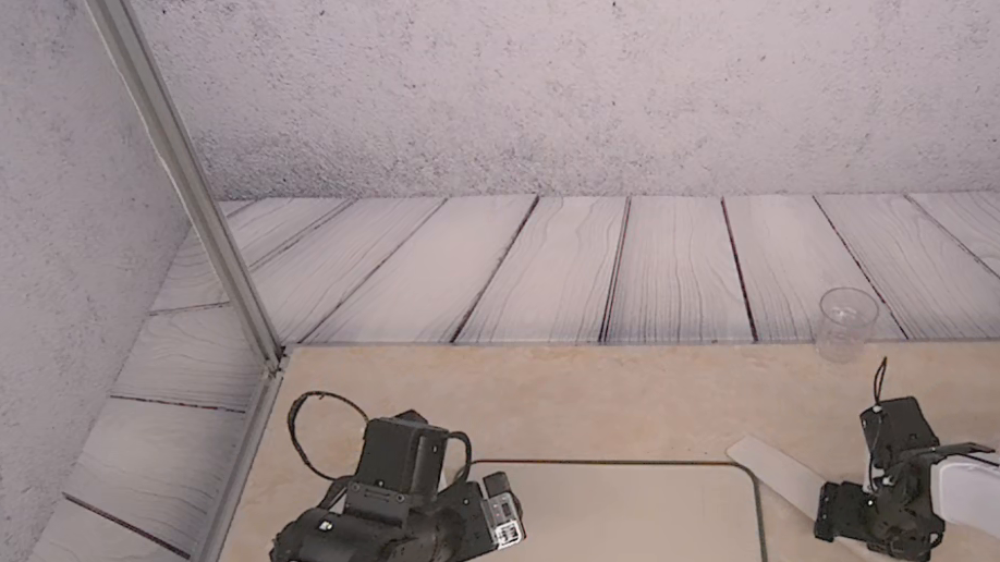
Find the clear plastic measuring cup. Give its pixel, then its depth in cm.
(848, 313), 122.1 cm
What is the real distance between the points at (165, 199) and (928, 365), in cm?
105.9
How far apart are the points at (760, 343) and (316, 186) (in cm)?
67.1
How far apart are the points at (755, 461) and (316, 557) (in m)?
0.669
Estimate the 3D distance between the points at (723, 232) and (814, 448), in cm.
31.8
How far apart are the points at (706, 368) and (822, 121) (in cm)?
38.2
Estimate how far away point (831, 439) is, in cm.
111.9
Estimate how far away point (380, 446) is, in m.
0.627
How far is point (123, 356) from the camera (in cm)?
92.1
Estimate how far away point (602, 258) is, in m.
1.153
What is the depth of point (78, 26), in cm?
85.1
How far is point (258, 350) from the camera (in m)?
1.246
